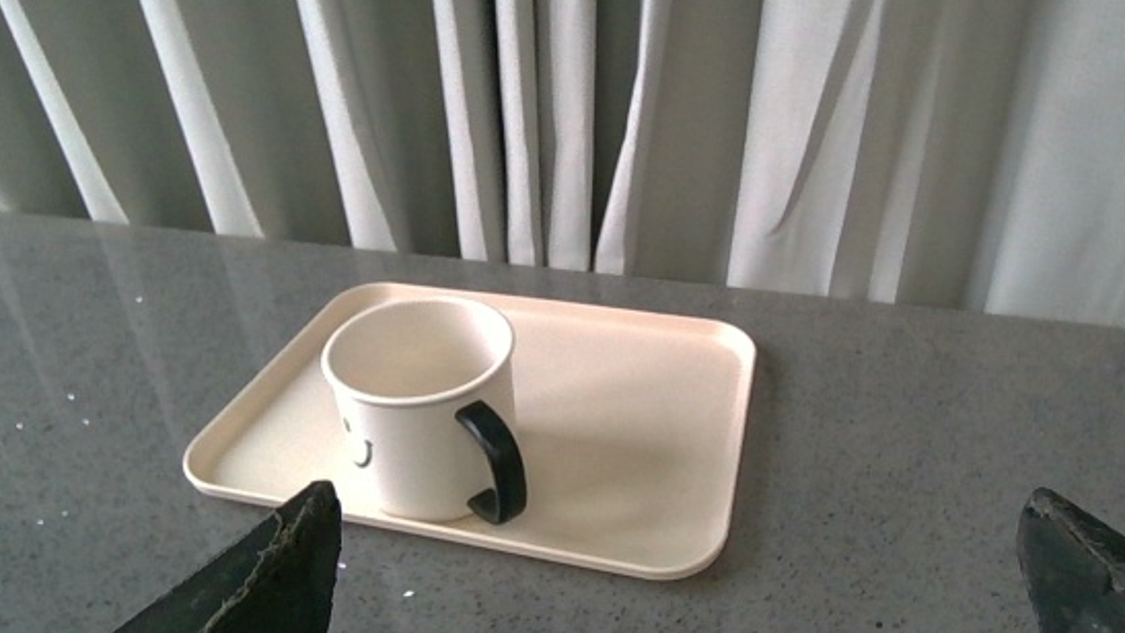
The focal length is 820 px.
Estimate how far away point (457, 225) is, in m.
0.693
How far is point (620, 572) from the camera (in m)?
0.397
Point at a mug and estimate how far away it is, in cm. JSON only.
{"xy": [418, 368], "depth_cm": 46.8}
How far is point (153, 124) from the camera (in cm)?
72.2
